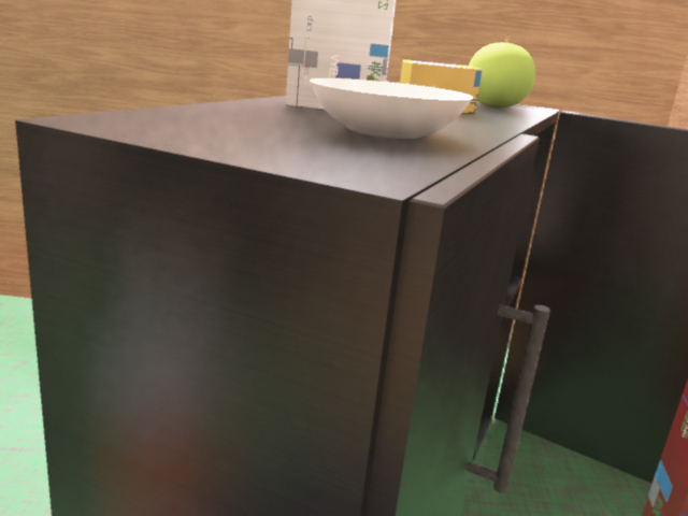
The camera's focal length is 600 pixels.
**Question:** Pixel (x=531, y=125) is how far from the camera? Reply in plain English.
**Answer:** Estimated at 50.3 centimeters.

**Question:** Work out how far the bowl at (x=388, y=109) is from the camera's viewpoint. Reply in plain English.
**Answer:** About 33.5 centimeters from the camera.

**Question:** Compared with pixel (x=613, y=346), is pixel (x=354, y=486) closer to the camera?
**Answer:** yes

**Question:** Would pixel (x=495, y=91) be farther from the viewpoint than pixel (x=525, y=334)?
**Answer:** no

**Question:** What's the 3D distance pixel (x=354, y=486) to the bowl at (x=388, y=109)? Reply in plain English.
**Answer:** 19.7 centimeters or so.

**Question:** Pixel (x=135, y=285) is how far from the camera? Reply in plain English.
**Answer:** 29.5 centimeters from the camera.

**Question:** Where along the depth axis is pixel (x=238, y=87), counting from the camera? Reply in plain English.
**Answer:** 105.6 centimeters.

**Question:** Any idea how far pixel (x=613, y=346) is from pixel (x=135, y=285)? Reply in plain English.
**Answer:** Roughly 57.4 centimeters.

